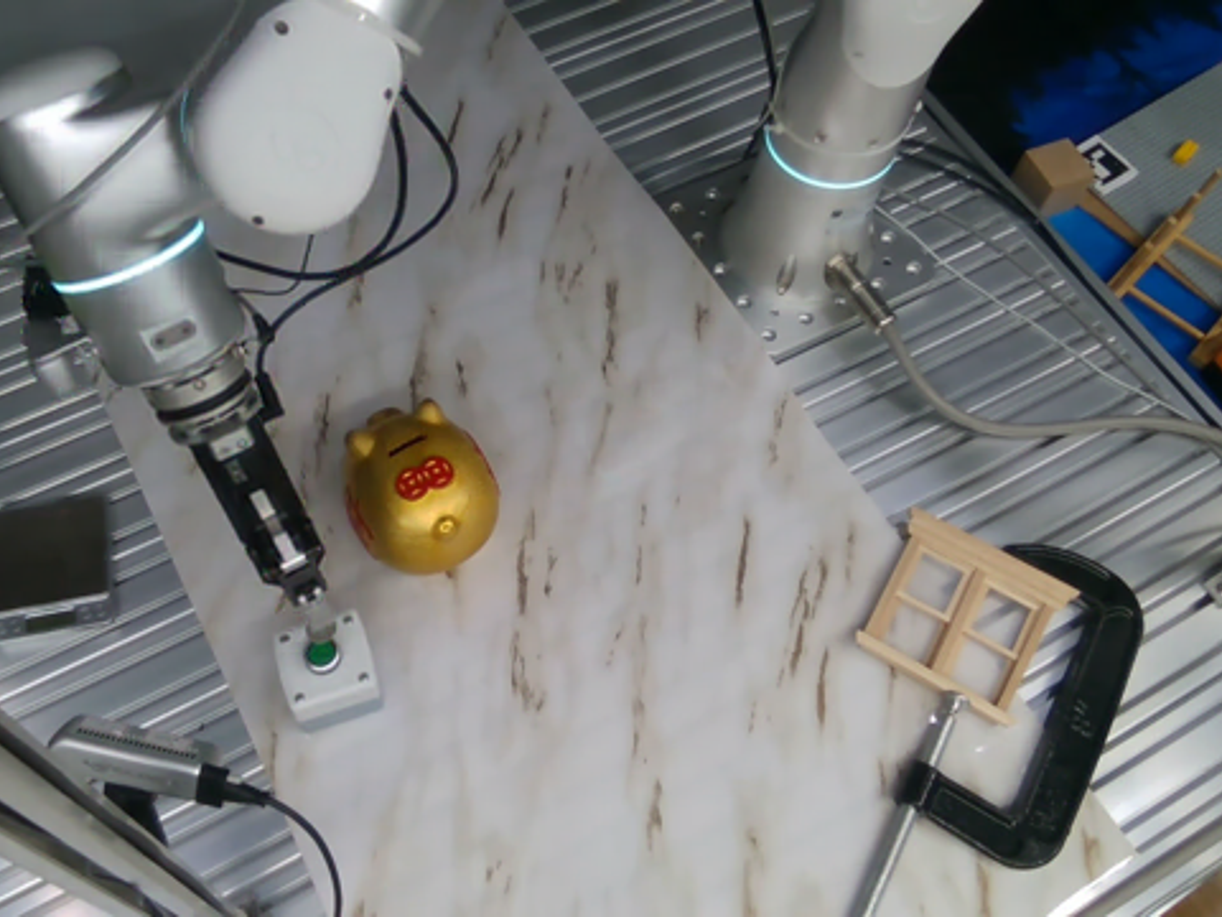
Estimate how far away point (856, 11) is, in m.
0.89
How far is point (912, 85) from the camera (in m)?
0.98
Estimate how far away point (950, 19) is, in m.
0.91
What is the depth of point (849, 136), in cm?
101.9
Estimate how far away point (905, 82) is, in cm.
97.2
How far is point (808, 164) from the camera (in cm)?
106.3
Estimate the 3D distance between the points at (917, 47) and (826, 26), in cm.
7.4
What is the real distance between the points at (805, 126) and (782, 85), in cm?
4.4
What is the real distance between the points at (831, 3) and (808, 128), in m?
0.12
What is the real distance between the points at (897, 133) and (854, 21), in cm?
15.9
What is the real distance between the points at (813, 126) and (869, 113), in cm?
5.1
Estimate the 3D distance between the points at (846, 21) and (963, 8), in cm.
8.9
